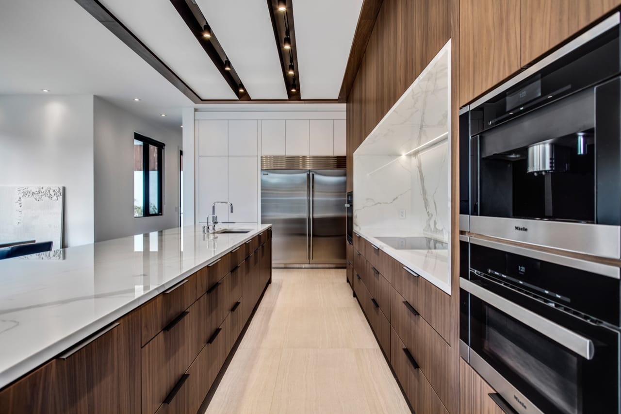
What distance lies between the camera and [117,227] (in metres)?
5.00

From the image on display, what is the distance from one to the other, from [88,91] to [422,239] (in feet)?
16.4

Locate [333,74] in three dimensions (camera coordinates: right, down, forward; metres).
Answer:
(0.30, -1.73, 3.78)

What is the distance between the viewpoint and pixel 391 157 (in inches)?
120

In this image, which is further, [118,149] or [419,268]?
[118,149]

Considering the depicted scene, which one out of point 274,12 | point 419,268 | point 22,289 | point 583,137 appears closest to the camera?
point 583,137

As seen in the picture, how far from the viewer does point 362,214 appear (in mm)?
3186

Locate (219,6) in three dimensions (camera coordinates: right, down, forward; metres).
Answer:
(-0.79, -1.73, 2.49)

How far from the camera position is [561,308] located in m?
0.60

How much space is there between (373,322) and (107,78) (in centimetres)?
440

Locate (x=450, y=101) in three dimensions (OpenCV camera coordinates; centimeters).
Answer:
(51, -39, 106)

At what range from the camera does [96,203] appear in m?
4.53

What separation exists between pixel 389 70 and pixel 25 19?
10.7 ft

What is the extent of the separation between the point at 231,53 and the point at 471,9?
9.94 ft

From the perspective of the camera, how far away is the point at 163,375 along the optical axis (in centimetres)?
105

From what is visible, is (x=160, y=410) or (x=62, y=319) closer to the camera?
(x=62, y=319)

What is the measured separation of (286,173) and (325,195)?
0.76 metres

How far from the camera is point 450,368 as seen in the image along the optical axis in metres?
1.06

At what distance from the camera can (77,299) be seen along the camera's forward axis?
0.83m

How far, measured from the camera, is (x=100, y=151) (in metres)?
4.62

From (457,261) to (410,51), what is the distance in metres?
1.08

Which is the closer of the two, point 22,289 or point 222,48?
point 22,289

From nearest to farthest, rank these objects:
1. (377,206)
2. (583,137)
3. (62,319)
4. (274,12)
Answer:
(583,137) < (62,319) < (274,12) < (377,206)
